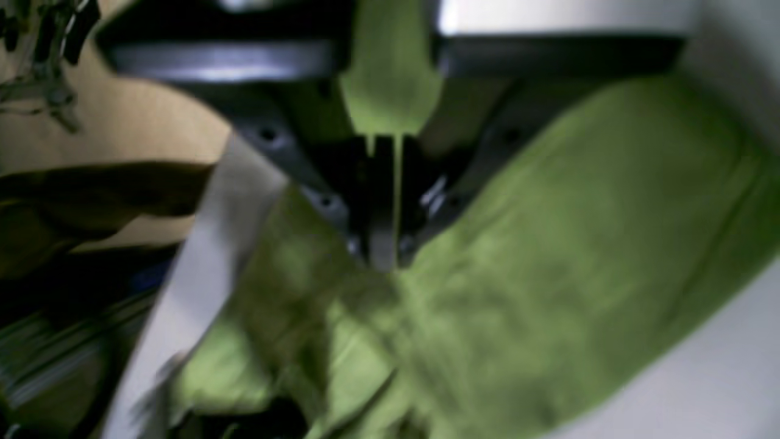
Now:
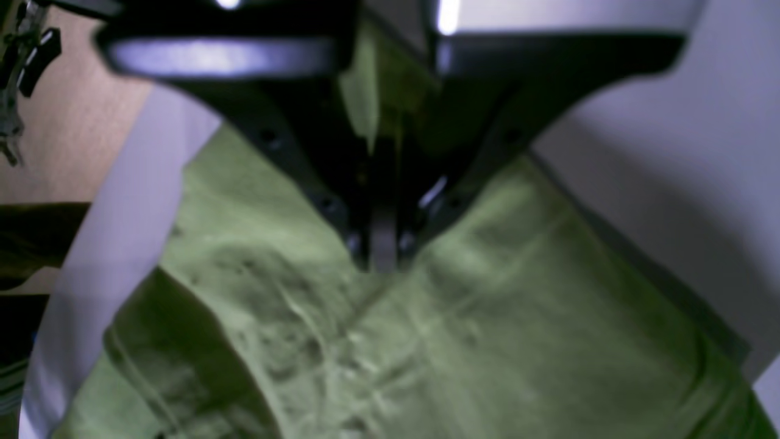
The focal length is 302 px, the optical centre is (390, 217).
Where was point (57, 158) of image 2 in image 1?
[119, 123]
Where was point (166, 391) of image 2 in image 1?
[309, 262]
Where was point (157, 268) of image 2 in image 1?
hidden
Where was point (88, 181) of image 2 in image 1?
[153, 144]
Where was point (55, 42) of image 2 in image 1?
[93, 8]
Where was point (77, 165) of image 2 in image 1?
[140, 128]
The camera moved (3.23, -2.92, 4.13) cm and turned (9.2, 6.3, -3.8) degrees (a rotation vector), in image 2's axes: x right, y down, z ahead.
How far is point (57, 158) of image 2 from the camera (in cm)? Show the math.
Same point in image 1: (119, 123)
Lens distortion: too large to triangulate
Depth by eye ≈ 120.7 cm
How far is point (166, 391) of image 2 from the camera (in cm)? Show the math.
Same point in image 1: (309, 262)
Lens distortion: too large to triangulate
Depth by eye ≈ 18.1 cm
